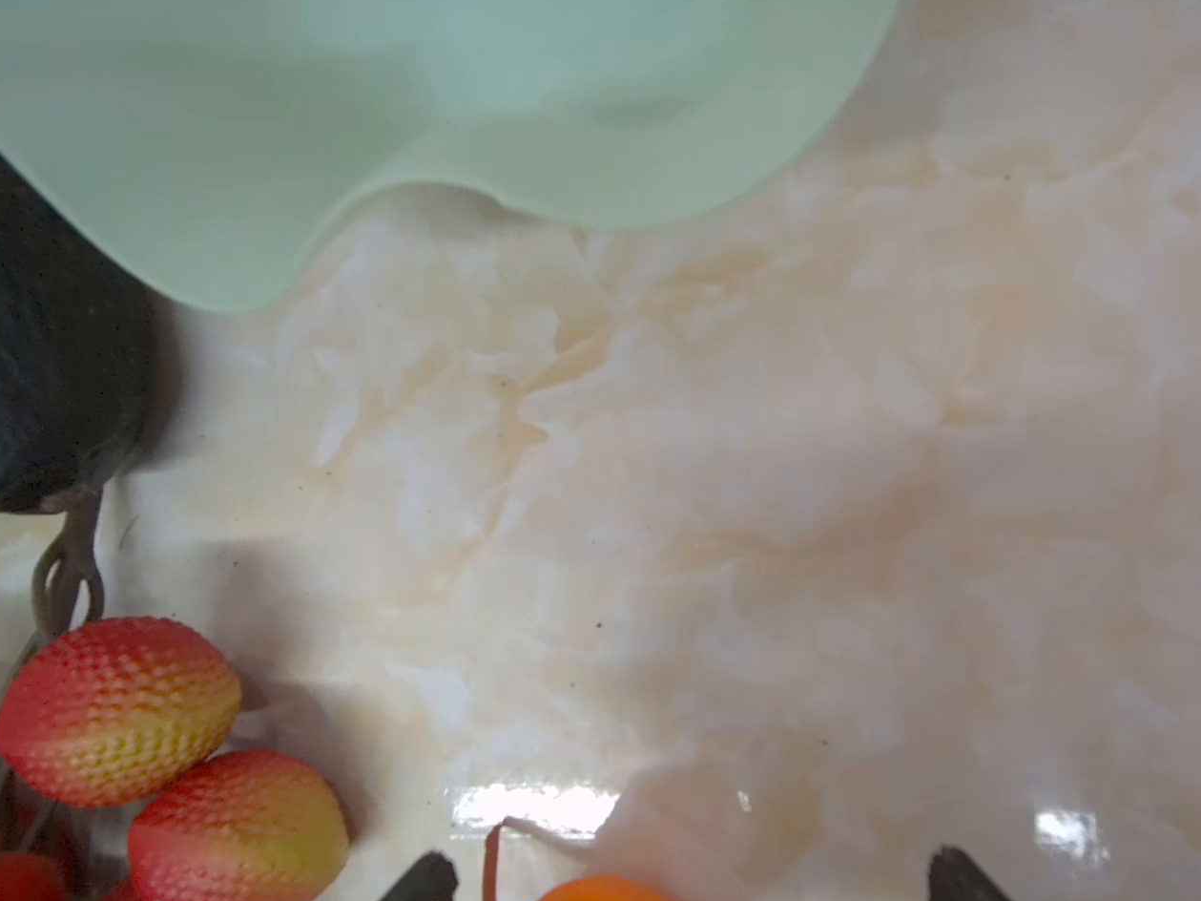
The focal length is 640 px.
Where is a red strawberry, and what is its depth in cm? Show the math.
Position in the image: (121, 705)
Edge pixels: (63, 636), (166, 782)
Span in pixels = √((166 − 63)² + (782 − 636)²) = 179 px
Real span ≈ 3.4 cm
Depth = focal length × real span ÷ span in pixels = 640 × 3.4 ÷ 179 = 12.2 cm
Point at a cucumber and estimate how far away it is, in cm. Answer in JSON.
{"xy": [0, 327], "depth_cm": 13.2}
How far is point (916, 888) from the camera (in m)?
0.124
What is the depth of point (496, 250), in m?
0.146
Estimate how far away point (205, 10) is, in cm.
13.7
